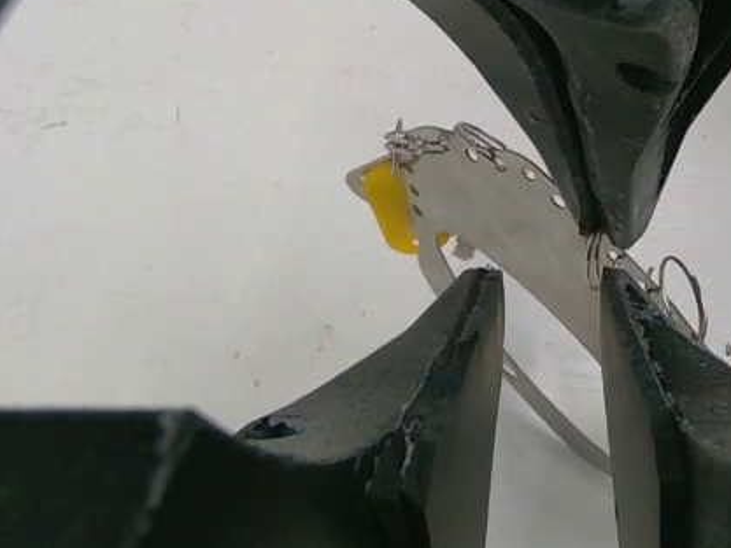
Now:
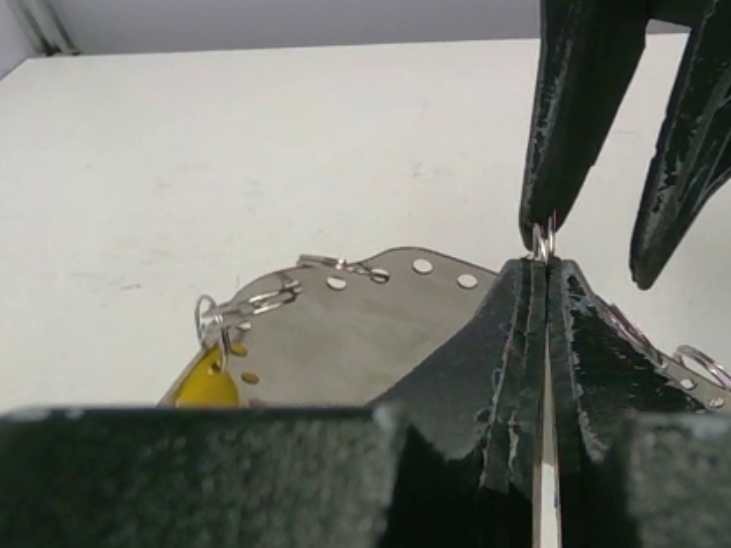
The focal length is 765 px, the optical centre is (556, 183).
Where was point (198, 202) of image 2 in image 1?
[121, 15]
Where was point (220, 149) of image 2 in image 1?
out of view
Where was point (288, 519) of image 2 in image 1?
on the gripper
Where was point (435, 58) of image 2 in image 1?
out of view
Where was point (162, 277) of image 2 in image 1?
[90, 113]
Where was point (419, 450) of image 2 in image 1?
on the gripper
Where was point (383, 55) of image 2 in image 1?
out of view
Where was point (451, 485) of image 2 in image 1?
on the gripper
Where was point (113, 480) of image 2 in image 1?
on the gripper
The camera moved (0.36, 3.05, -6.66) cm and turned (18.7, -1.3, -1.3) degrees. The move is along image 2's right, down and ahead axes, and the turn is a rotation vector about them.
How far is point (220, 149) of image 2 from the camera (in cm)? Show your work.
In image 1: out of view, so can't triangulate
Depth by eye ≈ 56.0 cm
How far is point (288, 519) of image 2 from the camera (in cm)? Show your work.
In image 1: it moves with the camera, so can't triangulate
Depth by eye ≈ 3.1 cm
